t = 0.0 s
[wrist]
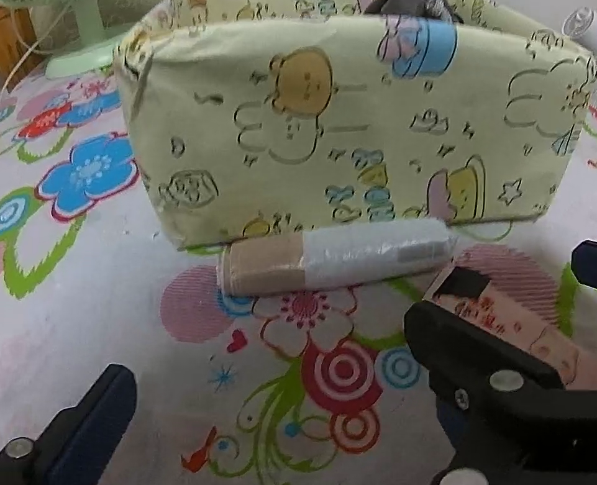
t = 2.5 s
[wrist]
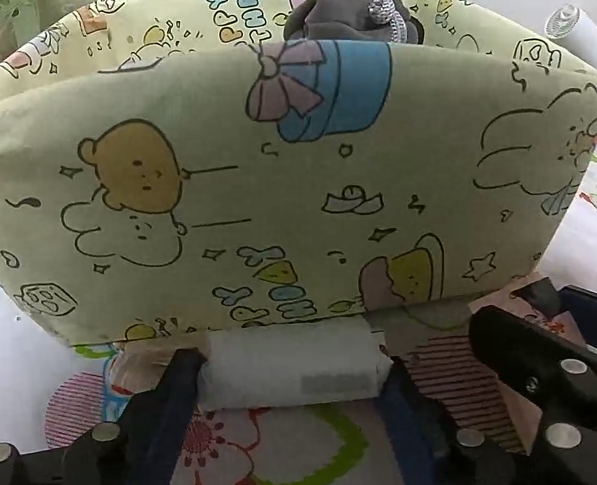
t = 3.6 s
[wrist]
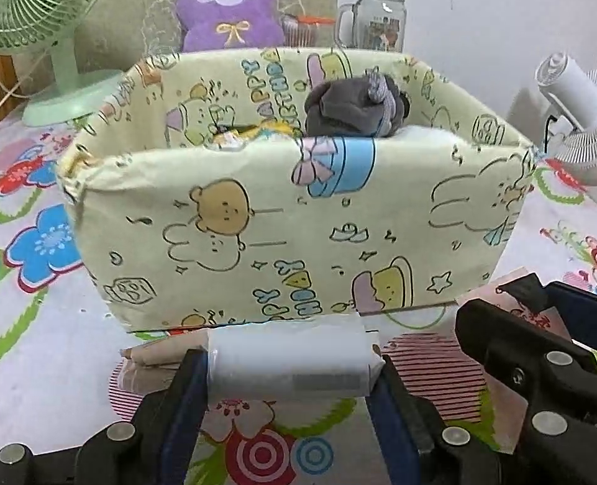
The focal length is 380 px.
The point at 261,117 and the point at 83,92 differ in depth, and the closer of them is the point at 261,117.
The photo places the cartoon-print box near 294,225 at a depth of 13.7 cm.
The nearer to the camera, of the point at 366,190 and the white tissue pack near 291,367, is the white tissue pack near 291,367.
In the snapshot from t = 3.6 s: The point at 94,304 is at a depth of 18.9 cm.
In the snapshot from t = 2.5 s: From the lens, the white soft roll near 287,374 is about 10.5 cm away.
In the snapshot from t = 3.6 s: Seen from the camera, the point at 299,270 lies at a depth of 15.5 cm.
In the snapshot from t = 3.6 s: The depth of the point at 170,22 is 51.0 cm.
